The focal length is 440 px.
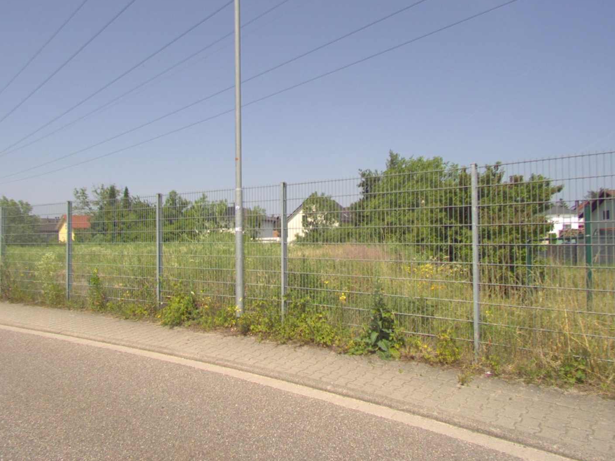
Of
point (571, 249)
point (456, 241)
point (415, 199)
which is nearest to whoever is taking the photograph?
point (571, 249)

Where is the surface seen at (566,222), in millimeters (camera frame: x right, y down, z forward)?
(2408, -76, 4332)

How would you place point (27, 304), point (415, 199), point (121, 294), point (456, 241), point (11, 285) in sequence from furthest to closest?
point (415, 199)
point (456, 241)
point (11, 285)
point (27, 304)
point (121, 294)

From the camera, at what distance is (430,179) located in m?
29.1

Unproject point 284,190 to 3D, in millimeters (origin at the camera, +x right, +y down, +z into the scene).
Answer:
(-325, -548, 6094)

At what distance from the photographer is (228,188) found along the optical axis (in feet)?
21.3

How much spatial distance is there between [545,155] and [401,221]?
2599 centimetres

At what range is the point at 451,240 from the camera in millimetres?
12811

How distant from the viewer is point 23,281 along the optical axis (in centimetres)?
920

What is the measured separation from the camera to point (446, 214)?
13112mm

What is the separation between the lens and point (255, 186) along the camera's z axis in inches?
249

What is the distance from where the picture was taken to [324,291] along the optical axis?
6.42 meters

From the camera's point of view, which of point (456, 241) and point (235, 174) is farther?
point (456, 241)

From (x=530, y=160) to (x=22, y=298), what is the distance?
9.60m

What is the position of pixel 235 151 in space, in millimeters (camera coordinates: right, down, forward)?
(-1047, -1122, 6272)

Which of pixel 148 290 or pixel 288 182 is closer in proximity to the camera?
pixel 288 182

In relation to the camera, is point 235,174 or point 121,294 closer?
point 235,174

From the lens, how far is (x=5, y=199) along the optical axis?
2358 inches

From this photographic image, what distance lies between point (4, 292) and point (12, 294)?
0.25 meters

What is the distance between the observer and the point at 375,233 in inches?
1175

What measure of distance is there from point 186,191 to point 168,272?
1.71 m

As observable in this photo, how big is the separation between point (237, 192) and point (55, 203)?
15.6ft

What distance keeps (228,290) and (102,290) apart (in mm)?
2637
